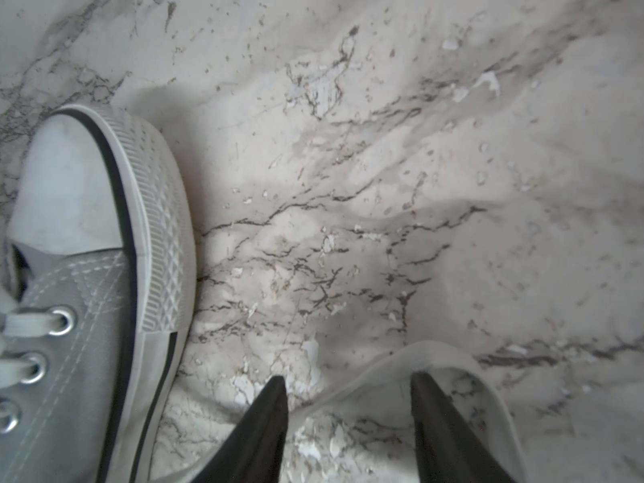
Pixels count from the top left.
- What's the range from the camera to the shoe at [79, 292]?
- around 103 mm
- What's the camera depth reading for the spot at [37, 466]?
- around 99 mm
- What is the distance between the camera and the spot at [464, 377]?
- around 92 mm
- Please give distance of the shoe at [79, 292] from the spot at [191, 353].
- around 52 mm
